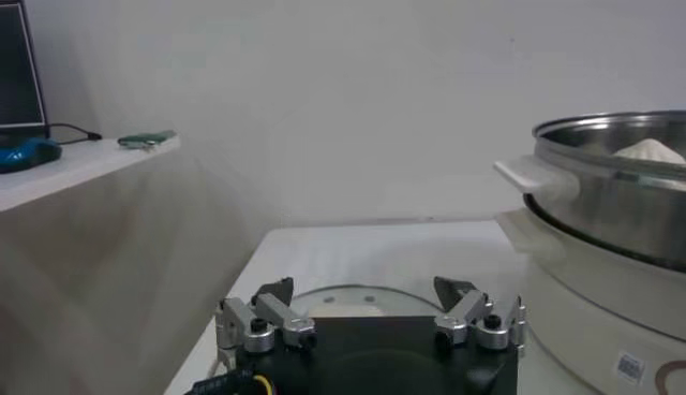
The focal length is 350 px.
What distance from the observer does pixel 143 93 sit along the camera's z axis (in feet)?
2.242

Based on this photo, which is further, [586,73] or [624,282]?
[586,73]

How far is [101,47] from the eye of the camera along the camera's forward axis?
0.666 meters

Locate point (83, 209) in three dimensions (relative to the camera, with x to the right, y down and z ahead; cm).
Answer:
(-58.3, 2.0, 77.2)

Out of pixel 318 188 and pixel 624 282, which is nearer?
pixel 624 282

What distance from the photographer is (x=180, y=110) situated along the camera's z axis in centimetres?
68.5

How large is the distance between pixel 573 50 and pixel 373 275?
497mm

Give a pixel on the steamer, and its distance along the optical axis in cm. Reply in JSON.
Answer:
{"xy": [621, 192], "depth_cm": 24.9}

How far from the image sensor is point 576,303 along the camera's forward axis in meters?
0.307

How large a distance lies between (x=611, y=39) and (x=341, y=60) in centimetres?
44.6

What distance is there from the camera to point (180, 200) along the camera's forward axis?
0.743 meters

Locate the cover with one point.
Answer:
(364, 302)

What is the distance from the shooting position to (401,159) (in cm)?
67.0

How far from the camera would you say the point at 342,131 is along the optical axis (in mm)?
666

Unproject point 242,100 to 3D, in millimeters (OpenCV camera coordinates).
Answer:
(-197, -190, 667)

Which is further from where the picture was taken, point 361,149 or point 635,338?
point 361,149

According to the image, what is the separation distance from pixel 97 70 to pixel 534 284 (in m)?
0.827

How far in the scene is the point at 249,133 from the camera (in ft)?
2.251

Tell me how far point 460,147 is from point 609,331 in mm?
423
